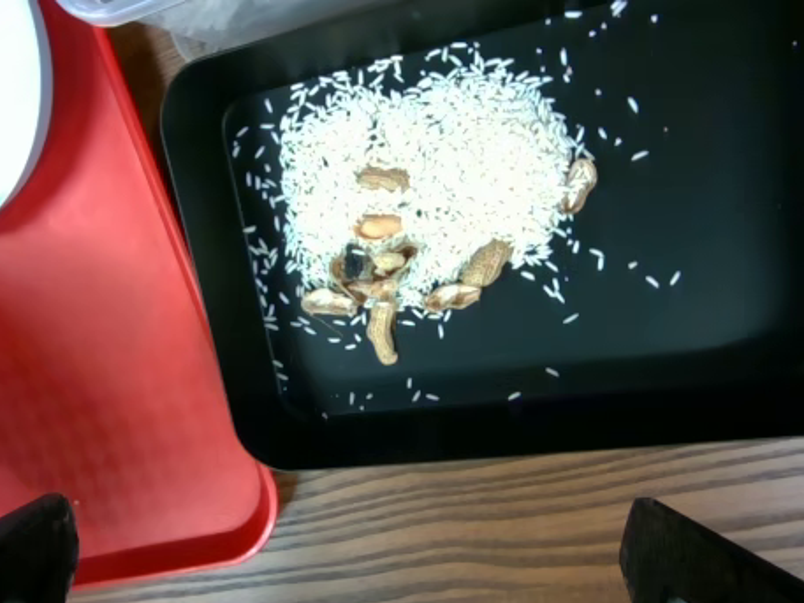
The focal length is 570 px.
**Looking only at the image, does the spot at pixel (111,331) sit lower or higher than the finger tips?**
higher

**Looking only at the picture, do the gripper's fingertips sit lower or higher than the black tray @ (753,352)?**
lower

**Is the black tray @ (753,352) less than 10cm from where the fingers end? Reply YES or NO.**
NO

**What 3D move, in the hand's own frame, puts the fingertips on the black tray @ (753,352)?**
right by 17.5cm, down by 4.5cm, forward by 14.6cm

